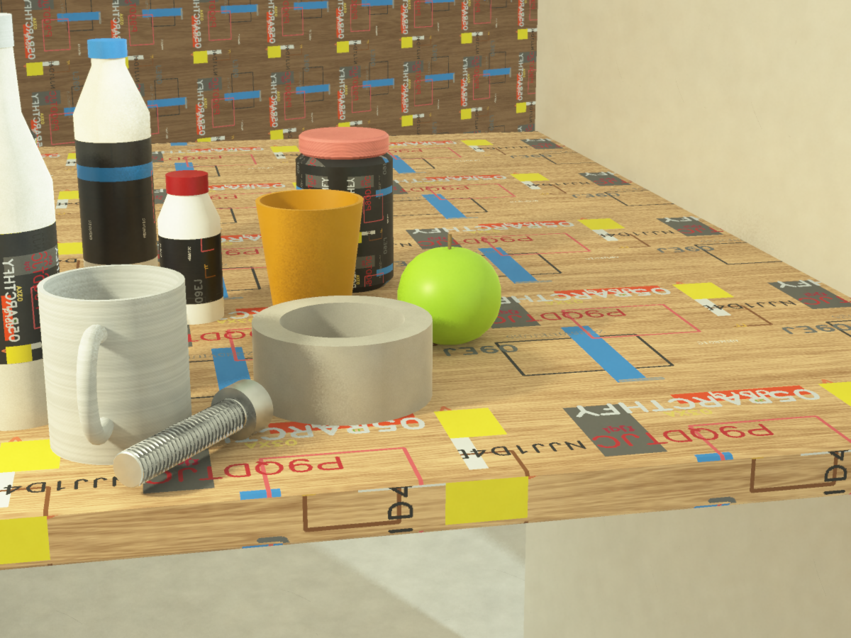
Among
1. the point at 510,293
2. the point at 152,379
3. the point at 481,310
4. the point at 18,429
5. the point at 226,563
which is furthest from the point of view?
the point at 226,563

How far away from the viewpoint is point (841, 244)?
1.076 meters

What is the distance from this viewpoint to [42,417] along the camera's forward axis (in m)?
0.799

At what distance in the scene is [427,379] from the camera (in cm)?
83.3

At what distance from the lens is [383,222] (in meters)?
1.072

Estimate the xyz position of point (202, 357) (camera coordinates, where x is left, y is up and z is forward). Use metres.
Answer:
(0.149, -0.026, 0.923)

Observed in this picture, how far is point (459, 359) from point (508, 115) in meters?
4.922

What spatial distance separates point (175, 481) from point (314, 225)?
281mm

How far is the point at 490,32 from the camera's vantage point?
18.356ft

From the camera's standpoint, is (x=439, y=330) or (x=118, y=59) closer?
(x=439, y=330)

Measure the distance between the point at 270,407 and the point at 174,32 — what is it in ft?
13.585

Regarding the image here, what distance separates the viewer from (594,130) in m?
1.641

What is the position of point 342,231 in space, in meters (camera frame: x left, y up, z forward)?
(0.058, 0.061, 0.965)

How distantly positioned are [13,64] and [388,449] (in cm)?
29.6

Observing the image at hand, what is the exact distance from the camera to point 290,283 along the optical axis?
97.4cm

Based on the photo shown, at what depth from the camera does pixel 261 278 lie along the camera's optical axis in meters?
1.123

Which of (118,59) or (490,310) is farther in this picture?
(118,59)
